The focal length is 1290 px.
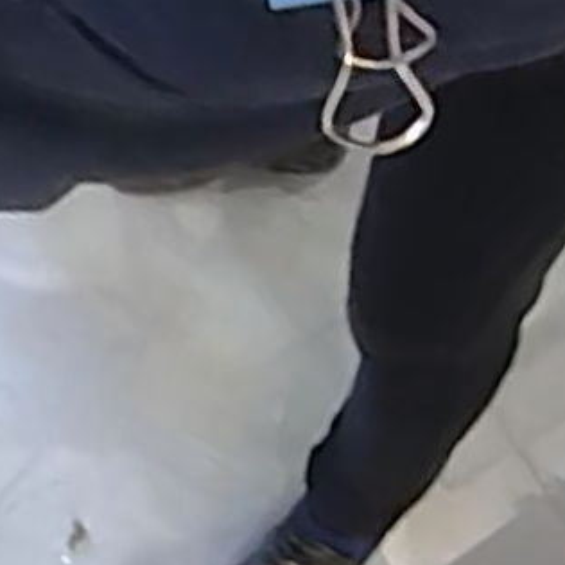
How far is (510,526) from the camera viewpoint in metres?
1.19

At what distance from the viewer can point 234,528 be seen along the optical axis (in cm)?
116.0

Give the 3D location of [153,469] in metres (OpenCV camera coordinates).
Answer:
(-0.118, 0.170, 1.170)

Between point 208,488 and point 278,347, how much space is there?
0.481ft

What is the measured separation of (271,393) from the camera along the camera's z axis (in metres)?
1.20

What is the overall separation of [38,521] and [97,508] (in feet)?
0.18

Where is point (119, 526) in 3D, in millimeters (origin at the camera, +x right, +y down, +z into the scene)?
(-147, 219, 1156)

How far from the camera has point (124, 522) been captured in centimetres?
115.5

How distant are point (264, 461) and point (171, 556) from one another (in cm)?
12.0

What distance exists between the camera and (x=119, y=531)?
1.15 meters

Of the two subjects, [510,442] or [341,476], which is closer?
[341,476]

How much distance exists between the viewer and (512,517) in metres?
1.19

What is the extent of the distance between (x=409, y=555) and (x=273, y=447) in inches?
6.11

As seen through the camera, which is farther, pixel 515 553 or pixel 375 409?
pixel 515 553

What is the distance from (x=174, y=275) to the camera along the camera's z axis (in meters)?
1.20

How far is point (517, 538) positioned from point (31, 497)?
44.3cm

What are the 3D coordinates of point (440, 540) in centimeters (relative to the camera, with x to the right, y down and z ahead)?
(14.2, 23.2, 116.6)

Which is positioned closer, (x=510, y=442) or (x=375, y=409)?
(x=375, y=409)

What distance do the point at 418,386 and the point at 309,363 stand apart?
0.28 m

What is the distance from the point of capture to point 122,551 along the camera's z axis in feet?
3.77

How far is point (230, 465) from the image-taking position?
1.18 m
